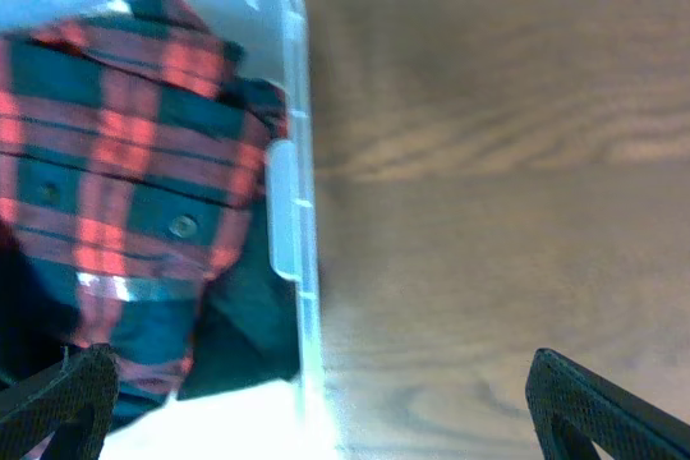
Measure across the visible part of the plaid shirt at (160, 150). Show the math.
Real span ≈ 16.7 cm
Edge pixels: (21, 249), (257, 82)
Span in pixels = √((257 - 21)² + (249 - 82)²) = 289 px
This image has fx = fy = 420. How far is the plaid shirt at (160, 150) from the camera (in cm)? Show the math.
Depth = focal length · real span / span in pixels = 420 · 16.7 / 289 = 24.3 cm
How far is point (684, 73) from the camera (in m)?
0.361
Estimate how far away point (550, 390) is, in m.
0.084
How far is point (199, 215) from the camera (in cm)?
22.6
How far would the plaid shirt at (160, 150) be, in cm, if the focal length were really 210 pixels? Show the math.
Depth = focal length · real span / span in pixels = 210 · 16.7 / 289 = 12.1 cm
